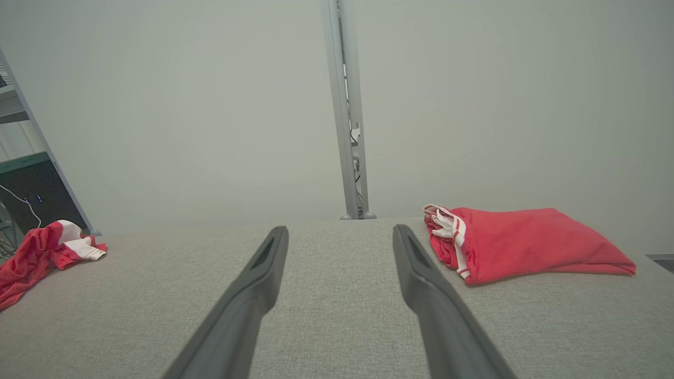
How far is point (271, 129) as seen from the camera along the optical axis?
0.731 m

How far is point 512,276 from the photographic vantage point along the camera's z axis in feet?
0.951

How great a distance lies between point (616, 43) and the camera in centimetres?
53.8

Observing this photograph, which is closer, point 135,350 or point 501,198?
point 135,350

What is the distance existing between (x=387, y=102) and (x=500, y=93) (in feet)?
0.884

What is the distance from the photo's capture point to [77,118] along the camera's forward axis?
0.795m

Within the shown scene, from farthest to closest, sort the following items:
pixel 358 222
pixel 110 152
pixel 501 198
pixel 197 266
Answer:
pixel 110 152 > pixel 501 198 > pixel 358 222 > pixel 197 266

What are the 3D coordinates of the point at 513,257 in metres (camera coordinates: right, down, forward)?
(0.202, 0.076, 0.291)

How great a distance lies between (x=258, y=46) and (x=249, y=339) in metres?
0.729

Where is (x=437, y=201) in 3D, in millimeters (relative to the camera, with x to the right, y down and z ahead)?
(295, 34, 751)

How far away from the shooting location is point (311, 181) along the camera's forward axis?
77.4cm

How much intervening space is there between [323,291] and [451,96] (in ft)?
1.886

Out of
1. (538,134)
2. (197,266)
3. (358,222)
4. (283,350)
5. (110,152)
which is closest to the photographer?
(283,350)

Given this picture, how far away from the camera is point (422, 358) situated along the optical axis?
0.213 meters

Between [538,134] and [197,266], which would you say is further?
[538,134]

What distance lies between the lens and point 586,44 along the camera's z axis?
1.809 feet

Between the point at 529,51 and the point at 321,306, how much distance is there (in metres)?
0.704

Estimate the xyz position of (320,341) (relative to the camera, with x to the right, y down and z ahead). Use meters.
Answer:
(-0.013, 0.138, 0.236)

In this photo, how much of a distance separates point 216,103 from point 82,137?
0.502 metres

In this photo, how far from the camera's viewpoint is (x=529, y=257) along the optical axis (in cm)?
29.0

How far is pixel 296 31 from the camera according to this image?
24.83 inches

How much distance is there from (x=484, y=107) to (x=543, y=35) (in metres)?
0.190

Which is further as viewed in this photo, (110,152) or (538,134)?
(110,152)
